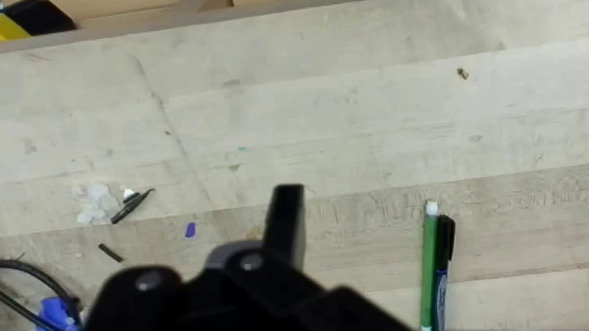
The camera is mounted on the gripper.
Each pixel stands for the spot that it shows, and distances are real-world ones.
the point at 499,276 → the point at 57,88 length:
34.5 cm
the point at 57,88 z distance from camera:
40.2 cm
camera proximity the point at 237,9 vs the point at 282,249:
The point at 282,249
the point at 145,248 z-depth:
46.0 cm
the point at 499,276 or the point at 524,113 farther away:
The point at 499,276
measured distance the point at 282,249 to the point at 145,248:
35.4 cm
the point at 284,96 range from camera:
38.7 cm
